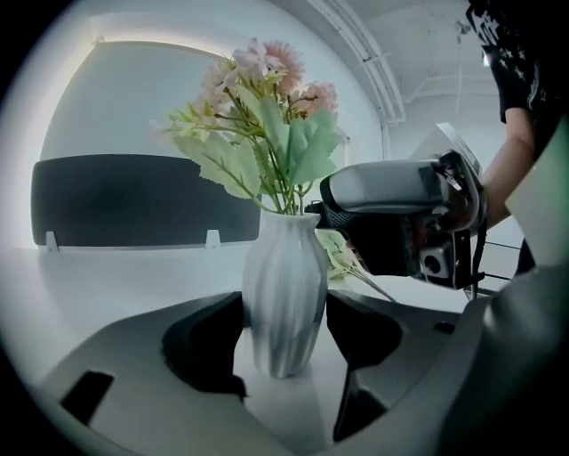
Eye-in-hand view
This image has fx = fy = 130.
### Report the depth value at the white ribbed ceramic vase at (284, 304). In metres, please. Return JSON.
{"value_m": 0.066}

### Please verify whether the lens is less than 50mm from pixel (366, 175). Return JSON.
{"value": false}

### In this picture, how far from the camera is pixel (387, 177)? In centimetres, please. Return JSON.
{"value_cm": 6.5}

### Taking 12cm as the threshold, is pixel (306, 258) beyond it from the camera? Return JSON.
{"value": false}

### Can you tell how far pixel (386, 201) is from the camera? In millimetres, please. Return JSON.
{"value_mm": 68}

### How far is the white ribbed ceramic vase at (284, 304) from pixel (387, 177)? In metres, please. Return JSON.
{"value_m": 0.093}

